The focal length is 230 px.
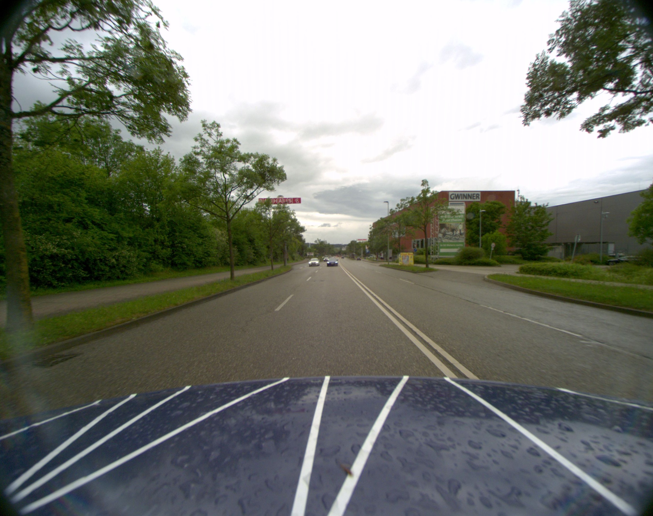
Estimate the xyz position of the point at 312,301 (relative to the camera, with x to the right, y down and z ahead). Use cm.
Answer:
(-57, 166, 883)

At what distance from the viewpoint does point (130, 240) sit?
51.3 feet

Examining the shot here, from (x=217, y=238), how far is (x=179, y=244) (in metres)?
5.47

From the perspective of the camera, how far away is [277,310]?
7589 mm

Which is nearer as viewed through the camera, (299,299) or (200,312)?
(200,312)

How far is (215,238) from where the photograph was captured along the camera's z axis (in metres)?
25.7

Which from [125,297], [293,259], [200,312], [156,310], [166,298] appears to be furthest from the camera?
[293,259]

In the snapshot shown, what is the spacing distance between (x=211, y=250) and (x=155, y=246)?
567 cm

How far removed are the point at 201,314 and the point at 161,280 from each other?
1126 cm

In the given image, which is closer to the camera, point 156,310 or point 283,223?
point 156,310

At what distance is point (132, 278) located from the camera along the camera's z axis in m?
15.3

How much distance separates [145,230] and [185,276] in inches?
174

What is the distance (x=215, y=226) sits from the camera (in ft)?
98.9

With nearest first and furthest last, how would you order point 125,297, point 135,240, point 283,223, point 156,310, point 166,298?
point 156,310 → point 166,298 → point 125,297 → point 135,240 → point 283,223

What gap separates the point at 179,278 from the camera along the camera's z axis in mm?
17718

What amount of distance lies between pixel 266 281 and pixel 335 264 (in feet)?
77.2

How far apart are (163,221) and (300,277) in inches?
479

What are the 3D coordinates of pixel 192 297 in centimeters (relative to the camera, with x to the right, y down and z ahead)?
(-536, 156, 930)

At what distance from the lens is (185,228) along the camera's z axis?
69.7 ft

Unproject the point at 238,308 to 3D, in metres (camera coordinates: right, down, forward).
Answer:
(-3.11, 1.77, 8.14)

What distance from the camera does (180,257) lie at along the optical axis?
20230 mm

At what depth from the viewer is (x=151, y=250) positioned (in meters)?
18.2

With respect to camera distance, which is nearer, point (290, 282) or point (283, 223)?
point (290, 282)
